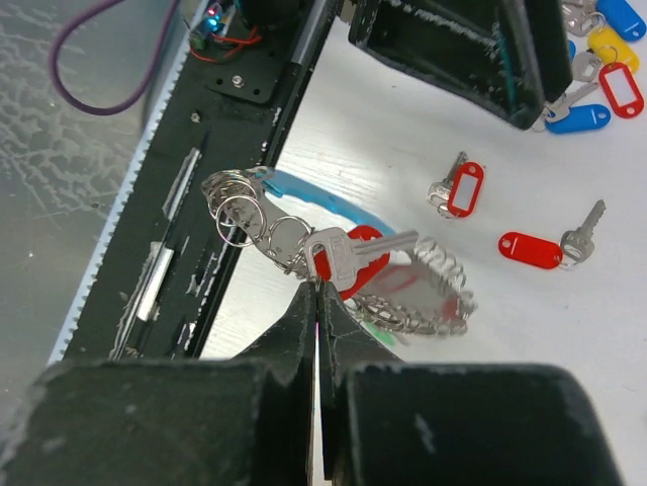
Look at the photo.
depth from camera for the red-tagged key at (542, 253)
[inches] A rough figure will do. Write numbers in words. twelve inches
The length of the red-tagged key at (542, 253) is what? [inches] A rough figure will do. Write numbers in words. two inches
